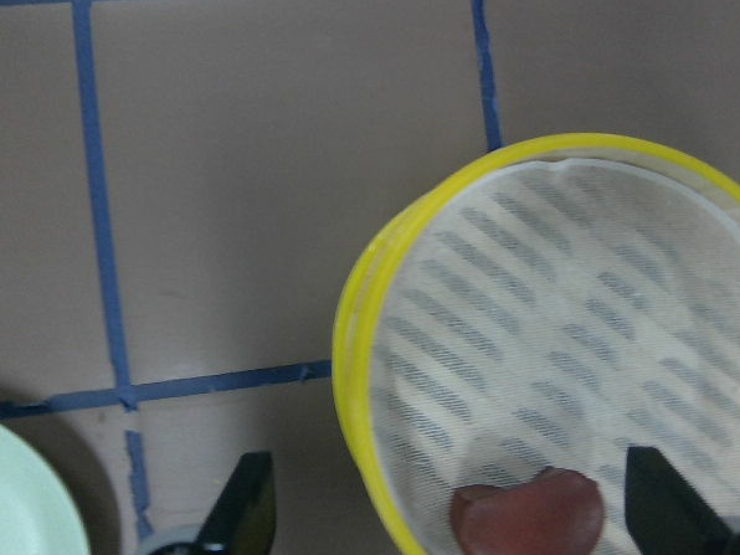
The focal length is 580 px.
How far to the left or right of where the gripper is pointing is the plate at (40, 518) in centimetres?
left by 22.0 cm
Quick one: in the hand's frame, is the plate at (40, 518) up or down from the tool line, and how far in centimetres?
down by 11.0 cm
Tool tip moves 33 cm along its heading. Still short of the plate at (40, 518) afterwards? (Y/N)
N
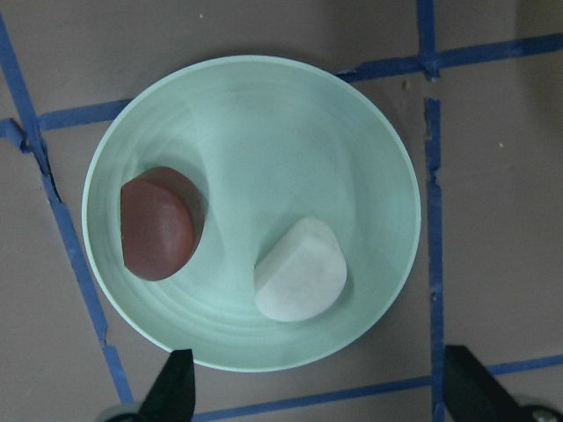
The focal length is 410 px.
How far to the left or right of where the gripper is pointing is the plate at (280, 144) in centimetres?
left by 1.5 cm
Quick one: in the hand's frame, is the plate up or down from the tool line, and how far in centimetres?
up by 8.8 cm
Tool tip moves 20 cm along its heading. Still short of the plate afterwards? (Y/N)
N
